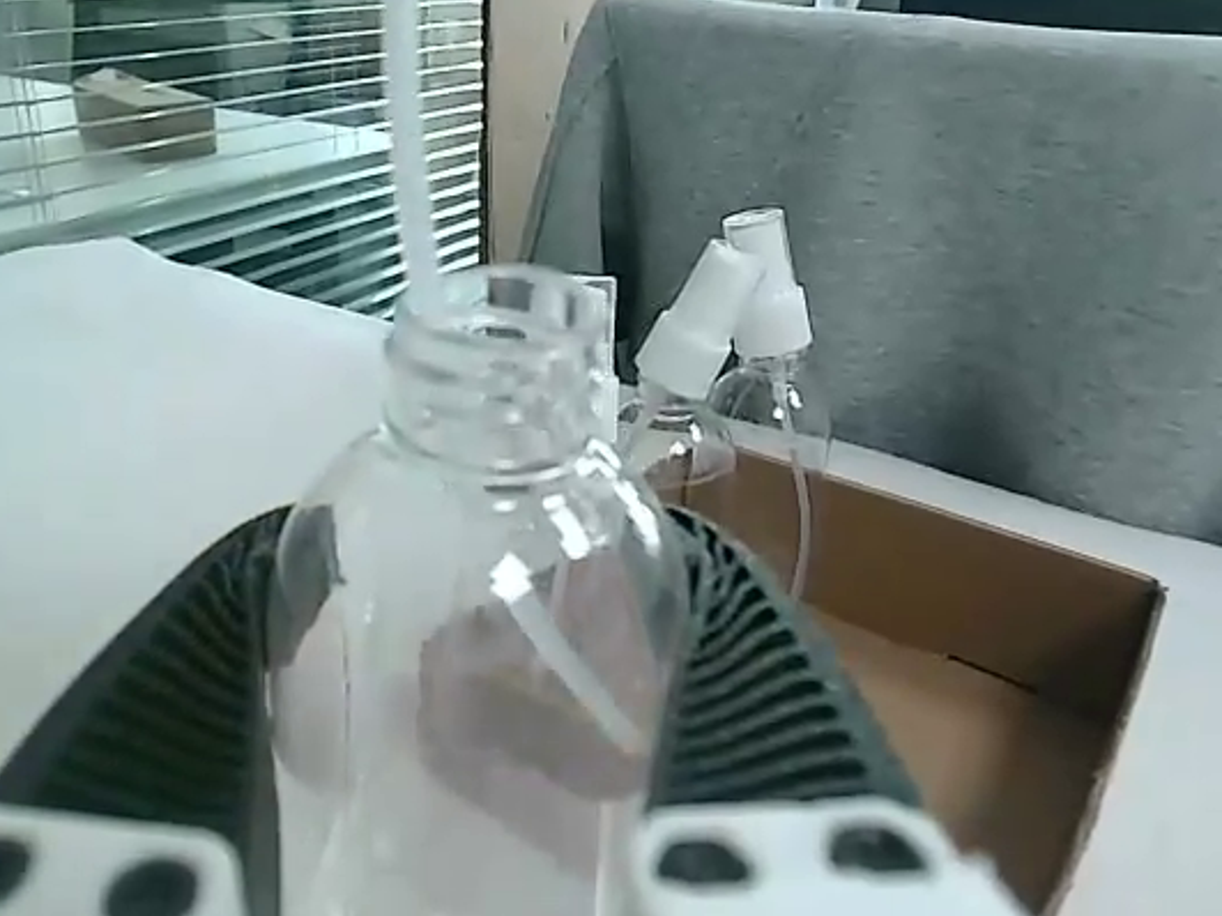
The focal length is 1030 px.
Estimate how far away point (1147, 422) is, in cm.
41.3
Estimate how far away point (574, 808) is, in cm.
10.9
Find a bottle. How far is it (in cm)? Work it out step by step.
Location: (482, 599)
Edge pixels: (272, 596), (686, 596)
Apparent size = 686 - 272 = 414 px
Real size ~ 4.4 cm
Depth = focal length * real size / apparent size = 1030 * 4.4 / 414 = 10.9 cm
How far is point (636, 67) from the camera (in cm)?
52.3
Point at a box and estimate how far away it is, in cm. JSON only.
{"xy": [995, 650], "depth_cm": 33.4}
